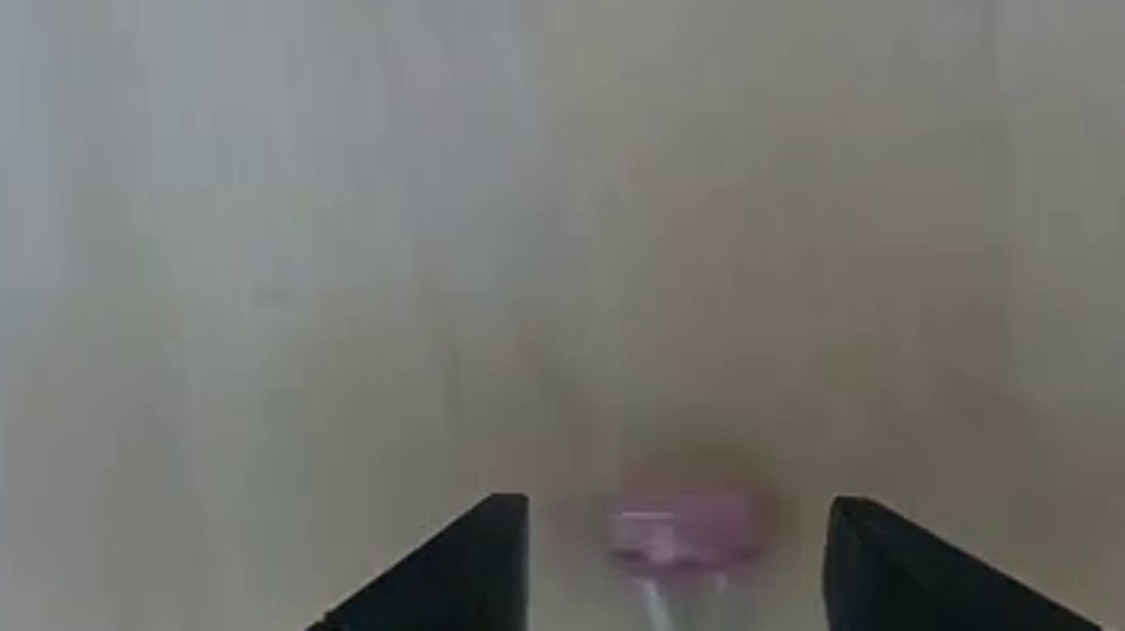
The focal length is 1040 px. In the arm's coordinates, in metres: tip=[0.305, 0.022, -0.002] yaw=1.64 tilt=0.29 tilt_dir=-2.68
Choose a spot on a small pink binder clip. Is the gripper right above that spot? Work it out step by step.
Small pink binder clip: at (681, 539)
Where the gripper would land: (678, 518)
Error right in the image ≈ 0.001 m
Error up in the image ≈ -0.003 m
Image right, in the arm's axes = (cos(yaw), sin(yaw)) = (cos(1.64), sin(1.64)) = (-0.069, 0.998)
Image up, in the arm's axes = (-sin(yaw), cos(yaw)) = (-0.998, -0.069)
Move = error right * image right + error up * image up = 0.001 * (-0.069, 0.998) + (-0.003) * (-0.998, -0.069) = (0.003, 0.001) m
Goal = tip + move = (0.305, 0.022) + (0.003, 0.001) = (0.308, 0.023) m
Length of the move = sqrt(0.003^2 + 0.001^2) = 0.003 m
Lined up (within 0.02 m)? 0.003 < 0.02, so yes
